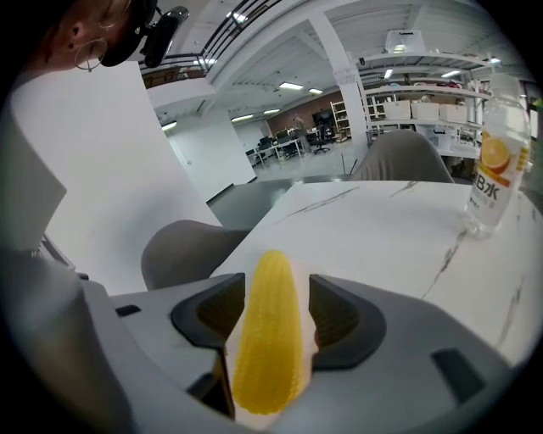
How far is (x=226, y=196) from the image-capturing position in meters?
3.546

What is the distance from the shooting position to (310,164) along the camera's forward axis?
3363mm

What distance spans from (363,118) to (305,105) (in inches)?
185.17

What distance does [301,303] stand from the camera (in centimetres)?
13.3

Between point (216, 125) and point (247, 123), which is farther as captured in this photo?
point (247, 123)

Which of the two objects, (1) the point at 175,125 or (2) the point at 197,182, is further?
(2) the point at 197,182

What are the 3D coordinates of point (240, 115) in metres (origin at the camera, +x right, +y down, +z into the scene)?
(-1.300, -3.689, 3.985)

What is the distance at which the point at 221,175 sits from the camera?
3.611m

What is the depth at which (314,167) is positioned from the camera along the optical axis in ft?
10.236

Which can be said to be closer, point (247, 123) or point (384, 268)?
point (384, 268)

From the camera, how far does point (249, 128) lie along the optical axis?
4.774 m

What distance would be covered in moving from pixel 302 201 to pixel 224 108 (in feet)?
15.757

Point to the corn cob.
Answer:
[270, 339]

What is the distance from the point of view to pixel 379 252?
0.430ft

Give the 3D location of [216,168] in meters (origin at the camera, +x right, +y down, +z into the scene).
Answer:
(-1.730, -1.371, 3.463)

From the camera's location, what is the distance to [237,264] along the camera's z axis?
20.7 centimetres

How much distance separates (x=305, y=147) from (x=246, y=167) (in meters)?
2.433

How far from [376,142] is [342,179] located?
68.91 inches
